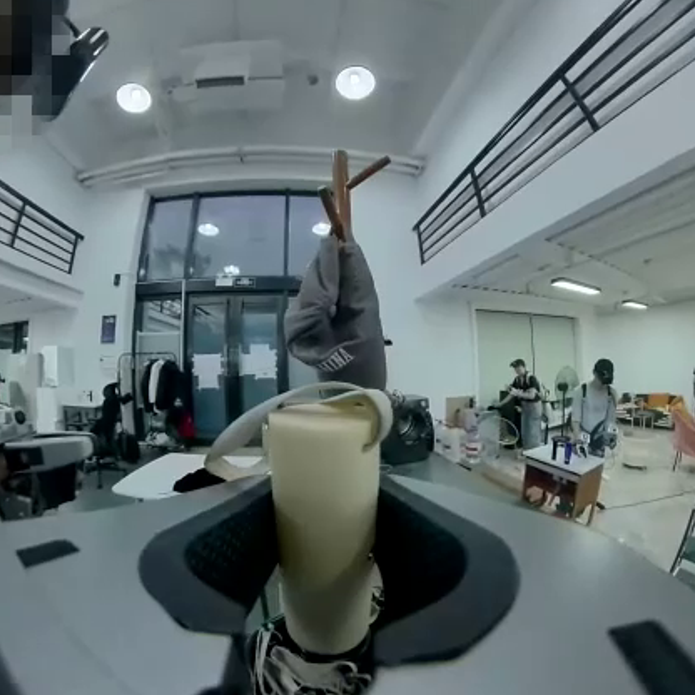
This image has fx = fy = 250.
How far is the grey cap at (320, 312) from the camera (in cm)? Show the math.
Real size ≈ 12.6 cm
Opposite edges: (286, 312), (378, 312)
Apparent size = 378 - 286 = 92 px
Distance from the camera = focal length * real size / apparent size = 250 * 12.6 / 92 = 34.2 cm
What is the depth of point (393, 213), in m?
3.783
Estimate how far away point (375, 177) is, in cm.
376.0
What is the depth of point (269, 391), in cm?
372.9
